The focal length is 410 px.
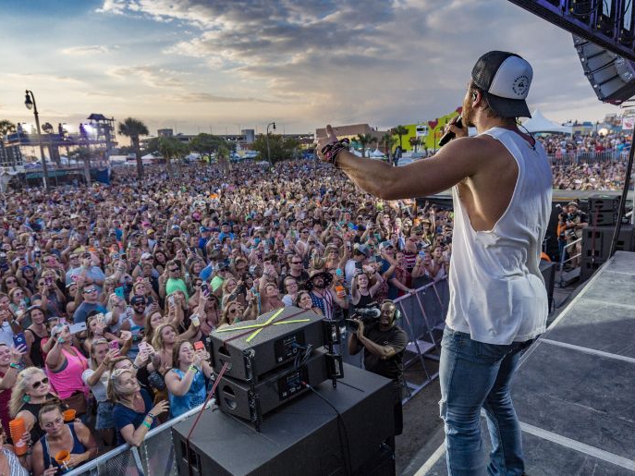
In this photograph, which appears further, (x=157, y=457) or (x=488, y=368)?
(x=157, y=457)

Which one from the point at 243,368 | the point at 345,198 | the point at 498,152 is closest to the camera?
the point at 498,152

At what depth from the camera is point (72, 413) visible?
3423 mm

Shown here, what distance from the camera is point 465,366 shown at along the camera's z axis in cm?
160

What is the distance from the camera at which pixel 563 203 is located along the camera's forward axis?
14.4 metres

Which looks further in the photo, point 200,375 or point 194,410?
point 200,375

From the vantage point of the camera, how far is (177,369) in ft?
12.9

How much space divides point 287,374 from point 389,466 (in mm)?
949

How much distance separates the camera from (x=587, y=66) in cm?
788

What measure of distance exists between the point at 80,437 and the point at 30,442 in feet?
1.15

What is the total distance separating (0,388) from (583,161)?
3020 cm

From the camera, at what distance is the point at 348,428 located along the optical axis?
2.02 m

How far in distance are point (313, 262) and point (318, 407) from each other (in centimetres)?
555

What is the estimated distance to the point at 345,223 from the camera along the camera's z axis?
11.9 meters

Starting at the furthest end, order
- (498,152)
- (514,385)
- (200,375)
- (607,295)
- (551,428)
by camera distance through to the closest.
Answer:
(607,295)
(200,375)
(514,385)
(551,428)
(498,152)

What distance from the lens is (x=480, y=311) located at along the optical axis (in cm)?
153

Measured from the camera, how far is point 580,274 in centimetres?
862

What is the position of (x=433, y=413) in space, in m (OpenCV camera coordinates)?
(1.44, 2.19, 5.14)

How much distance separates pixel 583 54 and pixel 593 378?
7.18 meters

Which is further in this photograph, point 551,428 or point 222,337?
point 551,428

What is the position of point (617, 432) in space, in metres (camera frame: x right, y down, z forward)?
(1.75, 1.13, 2.41)

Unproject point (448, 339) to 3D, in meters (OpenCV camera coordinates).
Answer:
(0.52, 0.41, 1.65)

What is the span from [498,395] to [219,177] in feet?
114
